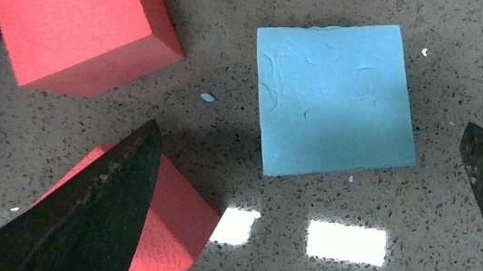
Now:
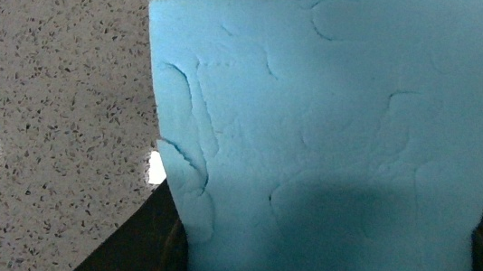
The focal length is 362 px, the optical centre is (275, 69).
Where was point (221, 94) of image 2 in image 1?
moved
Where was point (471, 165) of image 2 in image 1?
moved
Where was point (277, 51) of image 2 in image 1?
moved
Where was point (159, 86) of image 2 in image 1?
moved
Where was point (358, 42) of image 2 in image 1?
moved
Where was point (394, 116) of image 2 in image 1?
moved
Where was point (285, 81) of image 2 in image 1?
moved
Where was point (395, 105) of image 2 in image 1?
moved
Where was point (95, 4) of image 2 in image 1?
[443, 69]
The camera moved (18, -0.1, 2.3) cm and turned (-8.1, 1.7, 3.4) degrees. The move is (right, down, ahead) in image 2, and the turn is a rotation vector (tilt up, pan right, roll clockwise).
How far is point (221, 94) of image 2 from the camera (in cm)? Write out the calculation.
In image 1: it moved, so can't triangulate
Depth by eye ≈ 6.3 cm
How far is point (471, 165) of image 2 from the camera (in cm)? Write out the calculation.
In image 1: it moved, so can't triangulate
Depth by eye ≈ 6.3 cm
